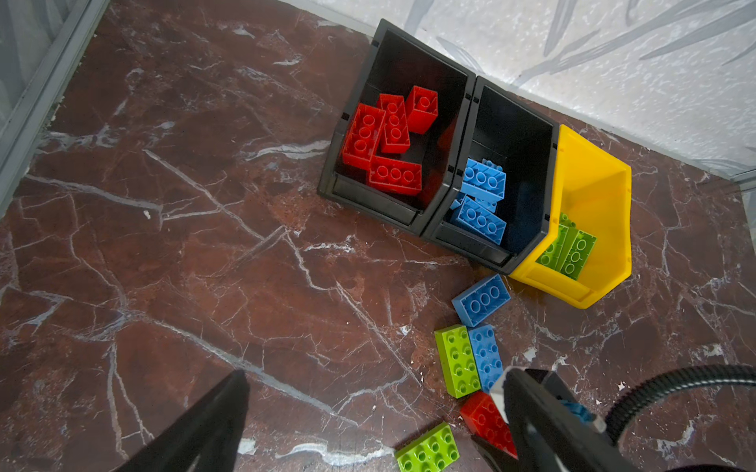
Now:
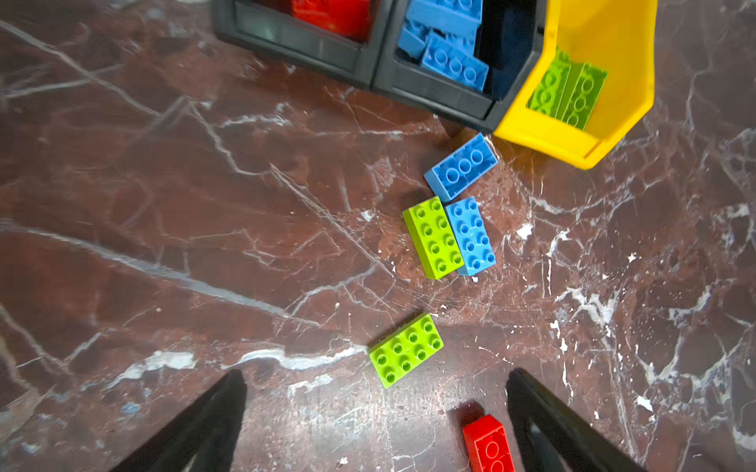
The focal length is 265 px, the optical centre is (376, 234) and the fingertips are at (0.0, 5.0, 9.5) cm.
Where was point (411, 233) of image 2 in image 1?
[439, 351]
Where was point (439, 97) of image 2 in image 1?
[469, 247]
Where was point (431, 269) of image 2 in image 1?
[454, 389]
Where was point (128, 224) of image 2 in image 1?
[226, 323]
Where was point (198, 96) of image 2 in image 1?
[292, 226]
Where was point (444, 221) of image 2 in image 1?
[468, 347]
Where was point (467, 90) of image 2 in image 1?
[491, 244]
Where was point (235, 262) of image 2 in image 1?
[299, 361]
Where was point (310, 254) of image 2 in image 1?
[357, 359]
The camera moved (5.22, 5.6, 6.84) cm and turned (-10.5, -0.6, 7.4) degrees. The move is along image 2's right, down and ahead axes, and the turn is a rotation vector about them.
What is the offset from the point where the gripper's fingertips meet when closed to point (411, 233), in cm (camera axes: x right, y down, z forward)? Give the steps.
Same point in image 1: (439, 351)
Lens distortion: small, but non-square pixels can throw off triangulation
Depth ≈ 24.6 cm
Right of the camera = (x − centre x) × depth / focal length = (411 − 376) × 24.6 / 265 = 3.2 cm
Down from the camera = (y − centre y) × depth / focal length = (233 − 234) × 24.6 / 265 = -0.1 cm
From the fingertips = (right, down, depth) − fingertips = (3.2, -0.1, 24.6) − (0.0, 5.0, 9.5) = (3.2, -5.1, 15.1) cm
Is that point where the fingertips would close? no
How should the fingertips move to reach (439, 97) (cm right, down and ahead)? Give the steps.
Same point in image 1: (469, 247)
Lens distortion: small, but non-square pixels can throw off triangulation
Depth ≈ 23.0 cm
Right of the camera ≈ 5.5 cm
Down from the camera ≈ -11.2 cm
From the fingertips = (right, down, depth) − fingertips = (5.5, -11.2, 23.0) − (0.0, 5.0, 9.5) = (5.5, -16.2, 13.5) cm
Is that point where the fingertips would close? no
